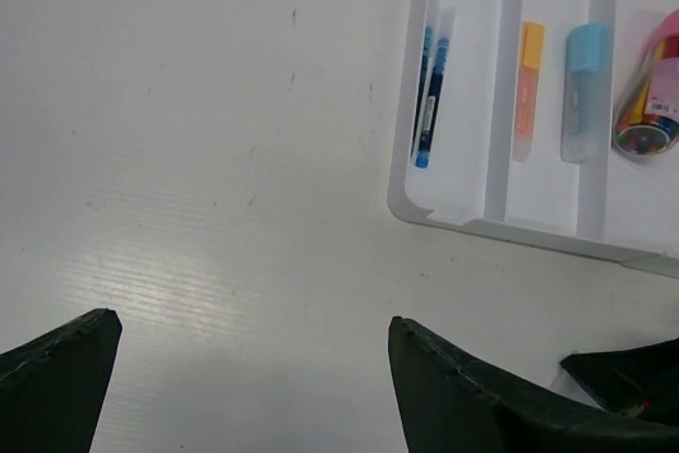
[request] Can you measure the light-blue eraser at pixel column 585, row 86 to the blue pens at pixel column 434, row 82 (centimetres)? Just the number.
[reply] 12.6
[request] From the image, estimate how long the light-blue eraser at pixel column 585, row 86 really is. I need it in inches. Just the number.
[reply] 4.7
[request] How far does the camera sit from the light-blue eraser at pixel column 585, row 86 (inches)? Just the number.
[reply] 16.1
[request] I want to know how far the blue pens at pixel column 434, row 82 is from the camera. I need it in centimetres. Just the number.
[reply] 40.3
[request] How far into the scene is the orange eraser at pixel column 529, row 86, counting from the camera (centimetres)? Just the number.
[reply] 40.4
